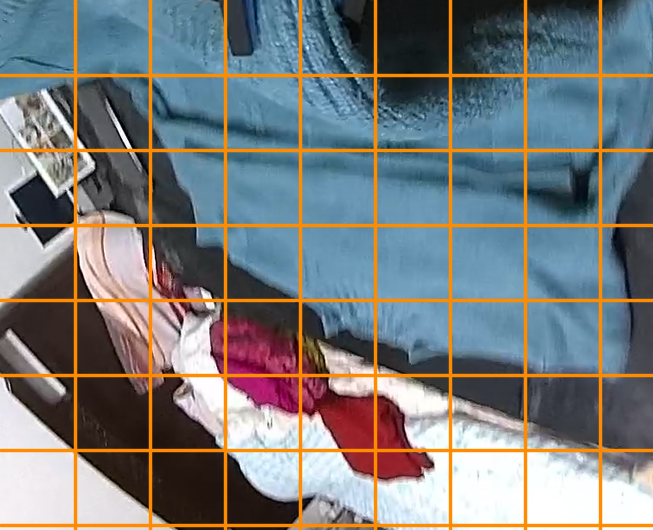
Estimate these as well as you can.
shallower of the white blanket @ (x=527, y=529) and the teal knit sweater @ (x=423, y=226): the teal knit sweater
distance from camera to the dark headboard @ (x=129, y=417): 1.78 m
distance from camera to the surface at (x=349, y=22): 0.10 m
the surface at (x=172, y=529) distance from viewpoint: 2.02 m
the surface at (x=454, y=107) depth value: 0.12 m
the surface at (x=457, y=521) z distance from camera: 1.46 m
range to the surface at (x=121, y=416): 1.76 m
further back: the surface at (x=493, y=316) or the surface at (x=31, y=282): the surface at (x=31, y=282)
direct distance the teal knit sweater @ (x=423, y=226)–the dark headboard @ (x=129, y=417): 1.71 m
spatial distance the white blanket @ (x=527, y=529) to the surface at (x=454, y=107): 1.40 m
